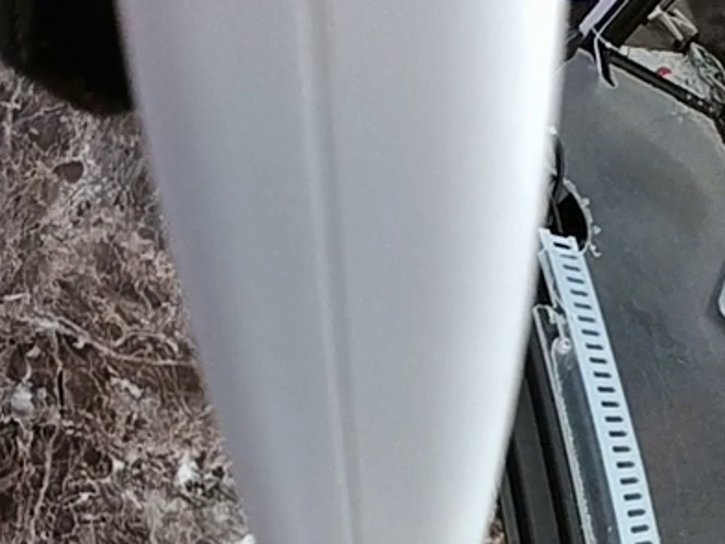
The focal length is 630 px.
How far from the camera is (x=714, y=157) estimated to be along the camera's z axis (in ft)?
2.426

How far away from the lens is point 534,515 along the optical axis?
328mm

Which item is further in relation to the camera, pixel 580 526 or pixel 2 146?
pixel 580 526

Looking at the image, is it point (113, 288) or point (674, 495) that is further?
point (674, 495)

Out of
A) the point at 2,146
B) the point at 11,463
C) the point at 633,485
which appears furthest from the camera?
the point at 633,485

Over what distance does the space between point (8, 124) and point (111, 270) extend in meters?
0.116

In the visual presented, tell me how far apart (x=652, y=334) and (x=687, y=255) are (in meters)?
0.142

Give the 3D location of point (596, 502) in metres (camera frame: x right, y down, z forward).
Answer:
(0.143, 0.139, 0.350)

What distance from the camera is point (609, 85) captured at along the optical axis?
68.7 cm

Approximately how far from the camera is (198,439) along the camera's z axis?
275mm

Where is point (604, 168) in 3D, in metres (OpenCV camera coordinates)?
(0.228, -0.100, 0.567)

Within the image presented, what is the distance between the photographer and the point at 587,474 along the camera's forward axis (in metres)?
0.359

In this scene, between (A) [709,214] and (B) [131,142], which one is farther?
(A) [709,214]

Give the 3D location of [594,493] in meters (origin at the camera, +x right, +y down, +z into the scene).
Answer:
(0.143, 0.134, 0.353)

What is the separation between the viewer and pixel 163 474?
259 millimetres

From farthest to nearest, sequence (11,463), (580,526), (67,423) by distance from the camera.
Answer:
(580,526) → (67,423) → (11,463)

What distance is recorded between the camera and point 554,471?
13.80 inches

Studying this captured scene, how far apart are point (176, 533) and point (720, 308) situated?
19.91 inches

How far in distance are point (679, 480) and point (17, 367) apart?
1.371 ft

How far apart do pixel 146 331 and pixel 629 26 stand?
26.49 inches

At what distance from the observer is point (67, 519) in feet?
0.753

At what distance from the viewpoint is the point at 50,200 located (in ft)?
1.006

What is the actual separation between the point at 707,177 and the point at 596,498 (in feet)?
1.640
